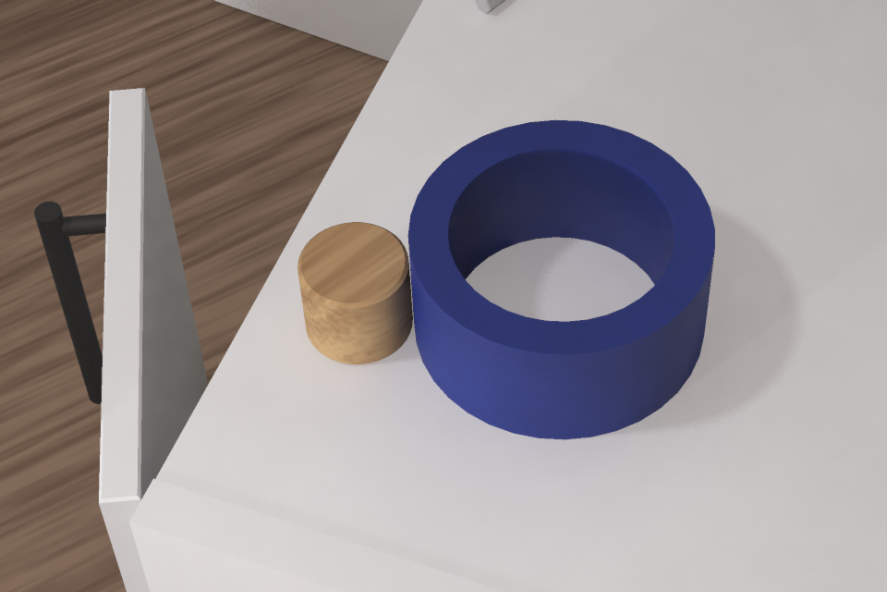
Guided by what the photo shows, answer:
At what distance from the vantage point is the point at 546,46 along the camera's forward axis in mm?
772

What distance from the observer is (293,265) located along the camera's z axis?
0.706m

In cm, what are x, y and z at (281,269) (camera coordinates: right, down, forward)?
(-5.9, -1.0, 70.5)

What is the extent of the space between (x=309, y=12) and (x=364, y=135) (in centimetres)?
31.9

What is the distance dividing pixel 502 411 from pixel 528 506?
34 mm

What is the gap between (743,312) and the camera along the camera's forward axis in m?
0.687

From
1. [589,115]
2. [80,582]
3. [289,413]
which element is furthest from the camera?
[80,582]

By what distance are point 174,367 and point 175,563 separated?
0.146 m

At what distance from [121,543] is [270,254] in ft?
1.050

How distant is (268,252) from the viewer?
3.180 ft

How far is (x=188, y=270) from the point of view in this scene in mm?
963

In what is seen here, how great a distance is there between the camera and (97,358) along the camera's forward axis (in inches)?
33.31

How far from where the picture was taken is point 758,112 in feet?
2.449

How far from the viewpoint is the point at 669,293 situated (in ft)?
2.072

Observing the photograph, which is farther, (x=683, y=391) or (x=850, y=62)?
(x=850, y=62)

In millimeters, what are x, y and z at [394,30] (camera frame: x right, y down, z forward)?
(-26, -140, 1026)

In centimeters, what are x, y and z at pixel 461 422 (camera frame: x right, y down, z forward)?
(0.6, 4.3, 66.1)

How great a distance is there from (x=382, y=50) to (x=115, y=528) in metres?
0.444

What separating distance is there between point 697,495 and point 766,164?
0.151 m

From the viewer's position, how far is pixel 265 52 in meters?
1.057

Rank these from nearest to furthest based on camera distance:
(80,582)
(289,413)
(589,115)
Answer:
1. (289,413)
2. (589,115)
3. (80,582)

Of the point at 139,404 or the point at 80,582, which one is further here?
the point at 80,582
